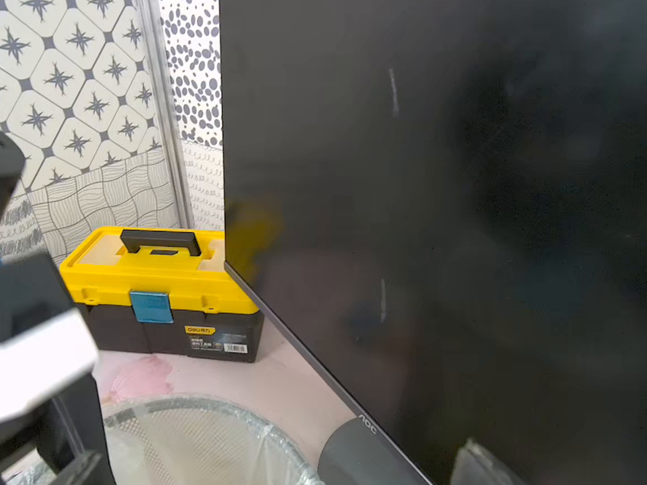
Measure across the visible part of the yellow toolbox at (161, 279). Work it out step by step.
Physical size ≈ 22.1 cm
Endpoints: (156, 352), (166, 229)
Size in the image = √((166 - 156)² + (352 - 229)²) = 123 px
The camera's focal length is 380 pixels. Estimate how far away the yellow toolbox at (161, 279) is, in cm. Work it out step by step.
Depth = focal length · physical size / size in the image = 380 · 22.1 / 123 = 68.3 cm
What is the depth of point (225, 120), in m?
0.471
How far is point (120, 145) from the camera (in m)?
0.839
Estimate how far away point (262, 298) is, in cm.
53.5
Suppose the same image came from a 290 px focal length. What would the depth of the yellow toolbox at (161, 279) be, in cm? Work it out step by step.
Depth = focal length · physical size / size in the image = 290 · 22.1 / 123 = 52.1 cm
